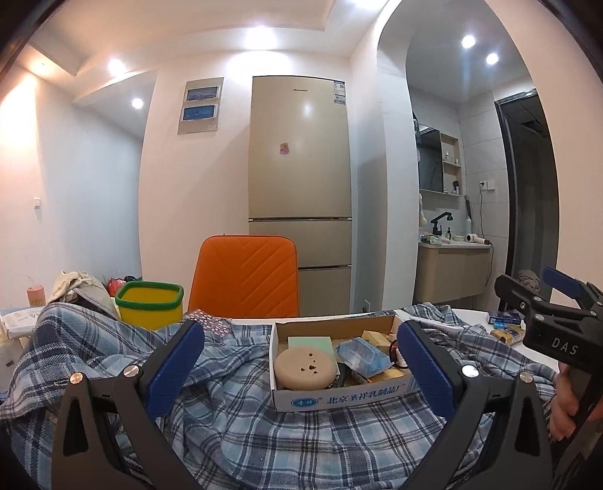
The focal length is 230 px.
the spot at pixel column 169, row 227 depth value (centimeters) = 151.8
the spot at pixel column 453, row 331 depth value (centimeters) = 35.0
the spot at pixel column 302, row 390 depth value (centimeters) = 24.3
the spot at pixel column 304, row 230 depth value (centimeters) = 114.2
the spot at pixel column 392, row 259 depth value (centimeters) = 132.5
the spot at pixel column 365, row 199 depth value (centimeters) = 158.4
